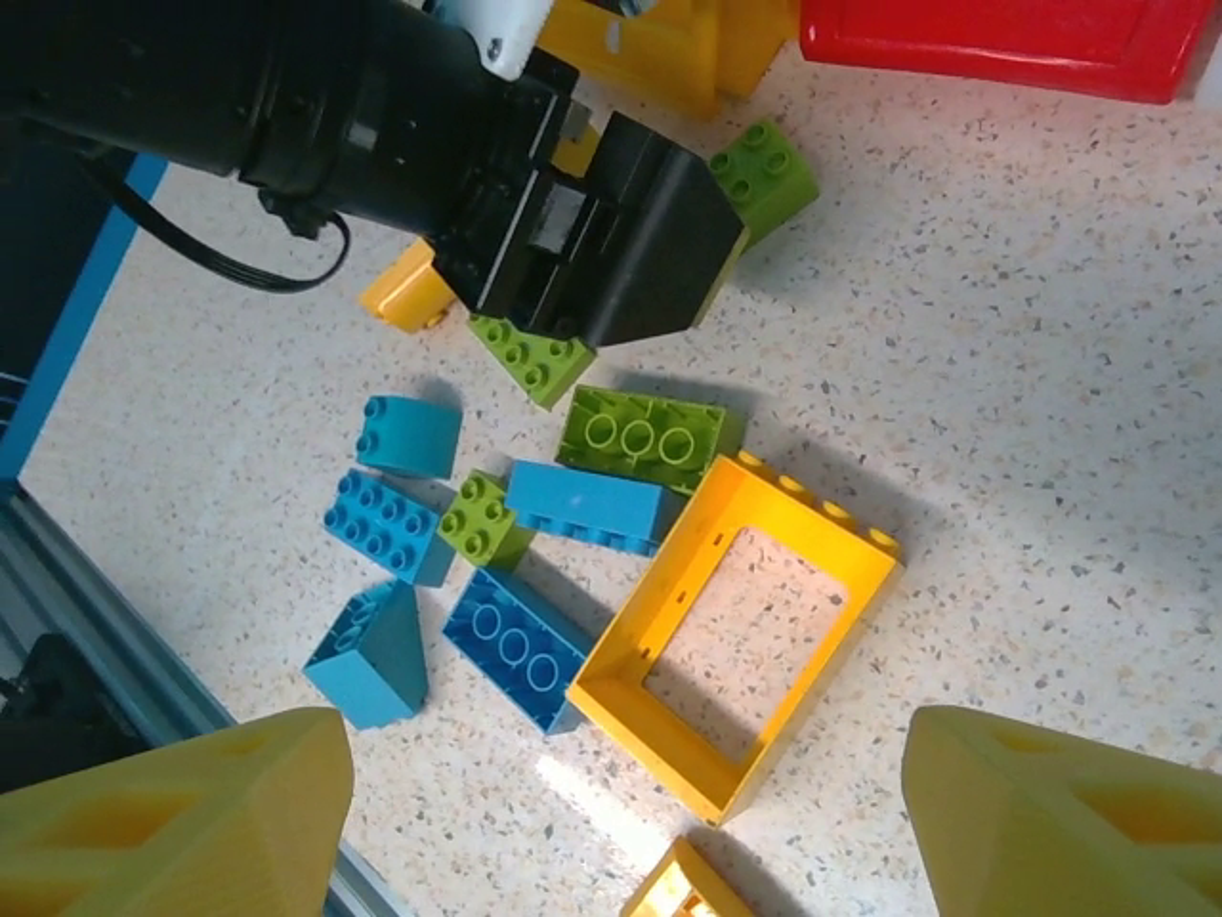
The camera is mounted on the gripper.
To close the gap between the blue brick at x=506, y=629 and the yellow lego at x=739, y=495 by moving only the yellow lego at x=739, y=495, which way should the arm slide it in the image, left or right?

left

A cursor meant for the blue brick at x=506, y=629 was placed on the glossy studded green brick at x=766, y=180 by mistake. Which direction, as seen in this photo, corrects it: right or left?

left

